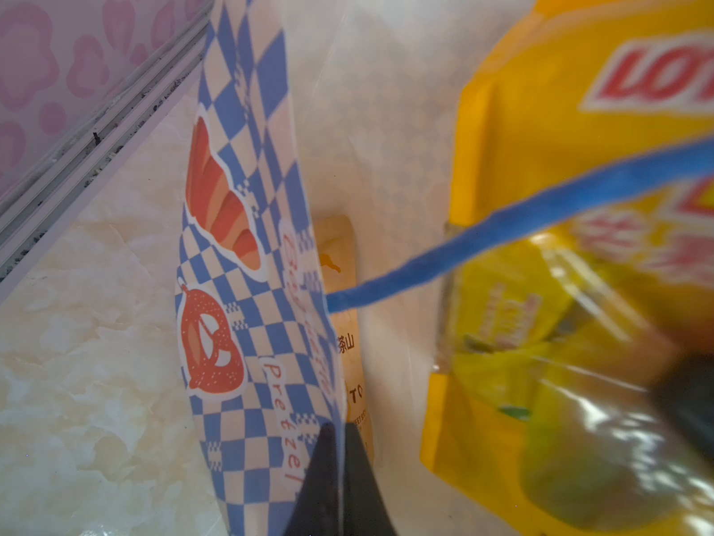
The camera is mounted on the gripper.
Prompt: How far is the spot at (239, 436) from where the picture was taken? (Unit: cm)
Response: About 14.4 centimeters

Prompt: Find which of the spot at (358, 510) and the spot at (88, 353) lies farther from the camera.
Response: The spot at (88, 353)

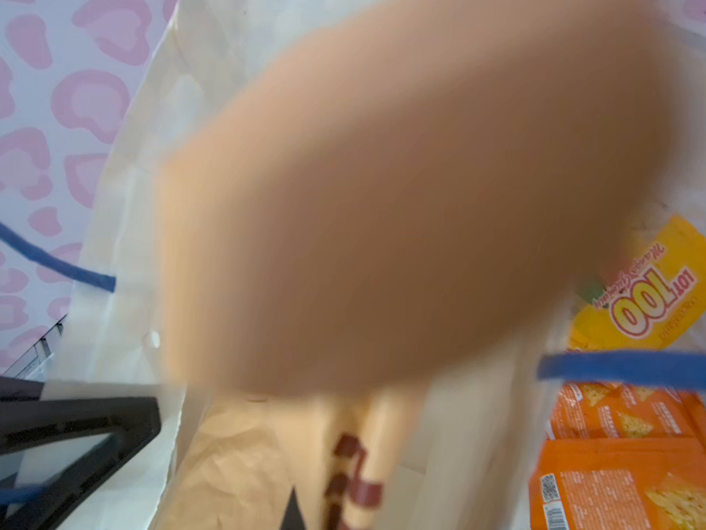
Prompt: How far is the spot at (683, 321) from where the picture was taken? (Unit: cm)
Response: About 30.0 centimeters

Prompt: Find which of the spot at (65, 238) and the spot at (58, 85) lies farther from the camera.
Response: The spot at (65, 238)

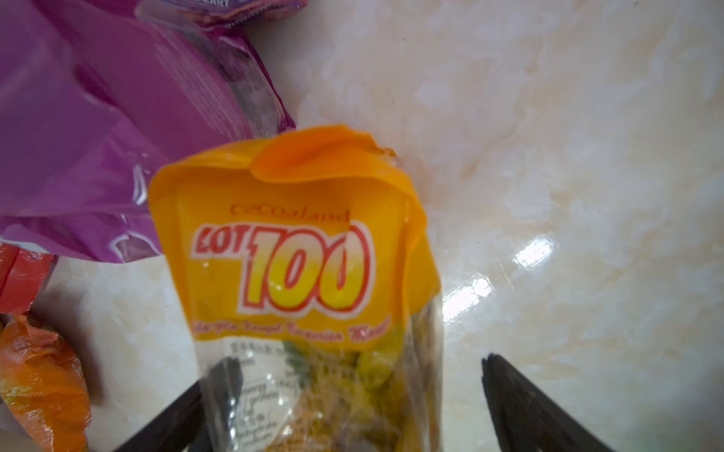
Prompt: How far is the spot at (316, 22) from where the picture was taken? (Unit: cm)
Response: About 16.6 centimeters

Prompt: Find which of the spot at (462, 403) and the spot at (528, 217) lies farther from the camera.
Response: The spot at (462, 403)

